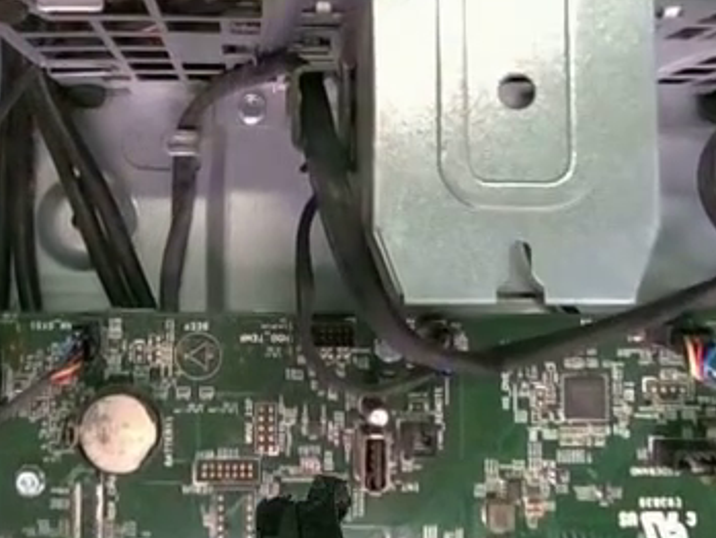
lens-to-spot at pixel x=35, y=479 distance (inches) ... 8.3
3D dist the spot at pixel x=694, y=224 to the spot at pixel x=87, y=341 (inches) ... 6.8
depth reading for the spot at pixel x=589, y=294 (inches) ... 5.6
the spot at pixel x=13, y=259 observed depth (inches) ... 8.8
